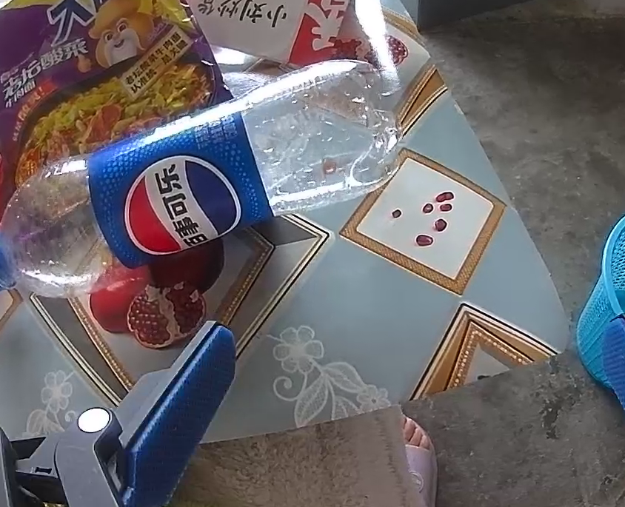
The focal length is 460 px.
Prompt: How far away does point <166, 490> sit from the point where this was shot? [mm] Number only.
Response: 78

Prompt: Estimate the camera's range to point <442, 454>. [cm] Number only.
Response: 61.2

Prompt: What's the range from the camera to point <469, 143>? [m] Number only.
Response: 0.272

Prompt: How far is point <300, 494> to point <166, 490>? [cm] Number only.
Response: 13.2

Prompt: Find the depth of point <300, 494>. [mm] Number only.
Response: 191

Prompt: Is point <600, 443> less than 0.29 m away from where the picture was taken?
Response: nope

